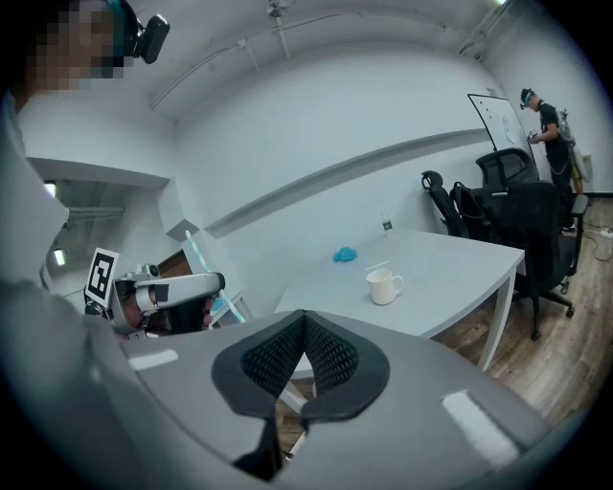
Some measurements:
[request] What's the camera depth reading for the spot at pixel (220, 175) in feet? Round it.
[reply] 4 feet
[request] Quick sanity check: the spot at pixel (227, 131) more than 7 feet out from the camera?
[reply] Nope
[request] Looking at this photo, what's the depth of the spot at pixel (317, 211) in feet? Round it.
[reply] 4 feet
[request] What distance is the spot at pixel (309, 199) from the camera at in feet? Round it.
[reply] 4 feet
